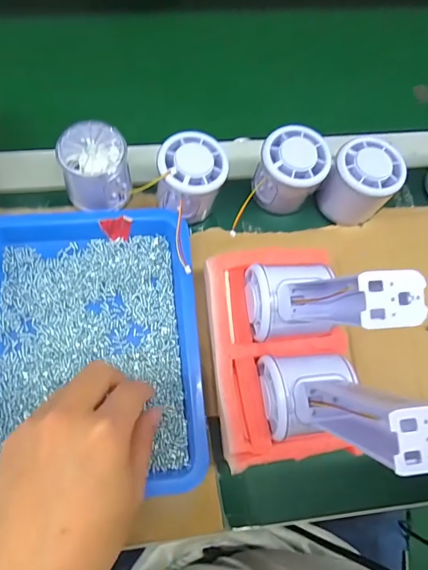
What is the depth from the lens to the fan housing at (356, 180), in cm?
35.3
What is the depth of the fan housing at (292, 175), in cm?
35.2
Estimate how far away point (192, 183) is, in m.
0.317
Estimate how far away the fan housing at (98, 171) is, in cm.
34.2
